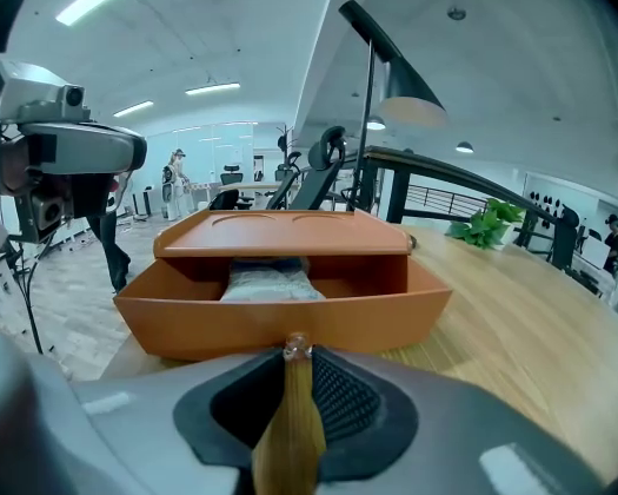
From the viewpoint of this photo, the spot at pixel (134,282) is 0.10 metres away.
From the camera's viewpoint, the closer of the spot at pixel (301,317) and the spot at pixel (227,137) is the spot at pixel (301,317).
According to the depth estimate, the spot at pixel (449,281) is 0.26 metres from the camera.
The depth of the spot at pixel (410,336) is 0.13 metres.
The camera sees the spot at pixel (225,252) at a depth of 0.14 metres.
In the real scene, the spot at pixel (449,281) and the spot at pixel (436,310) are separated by 0.18 metres, point to point.
